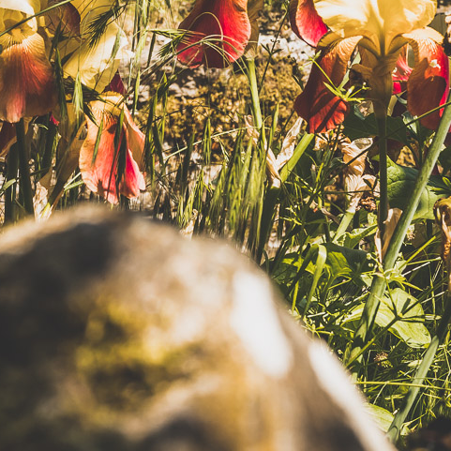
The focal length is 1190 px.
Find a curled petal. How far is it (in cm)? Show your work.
Pixel: (326, 86)
Edge pixels: (312, 133), (342, 38)
Size in the image = √((342 − 312)² + (133 − 38)²) = 100 px
Actual size ≈ 6.6 cm
Depth = focal length × actual size / size in the image = 1190 × 6.6 / 100 = 78.5 cm
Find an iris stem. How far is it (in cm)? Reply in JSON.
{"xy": [411, 209], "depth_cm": 72.5}
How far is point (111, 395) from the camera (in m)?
0.405
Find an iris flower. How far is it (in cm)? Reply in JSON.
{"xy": [371, 27], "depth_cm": 75.6}
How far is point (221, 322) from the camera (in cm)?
42.0
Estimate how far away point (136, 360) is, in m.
0.410
